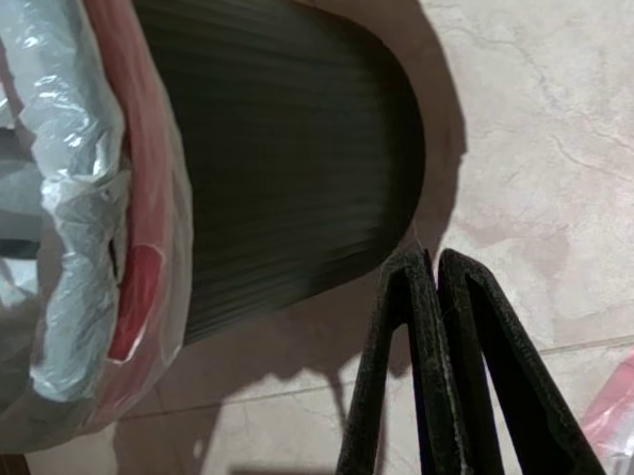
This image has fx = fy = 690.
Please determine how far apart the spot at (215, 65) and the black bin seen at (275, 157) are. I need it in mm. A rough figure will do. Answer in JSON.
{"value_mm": 53}
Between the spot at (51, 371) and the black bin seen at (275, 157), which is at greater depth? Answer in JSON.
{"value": "black bin seen at (275, 157)"}
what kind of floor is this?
it's a pale, pinkish-beige tiled floor with faint veining.
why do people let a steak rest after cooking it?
resting helps the meat hold on to more of its juices when you cut it.
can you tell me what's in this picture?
a dark ribbed bin with plastic bags over its rim stands on a light tiled floor, with black gripper fingers at the bottom and a bit of pink and clear plastic at the right edge.
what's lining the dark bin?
a plastic bag
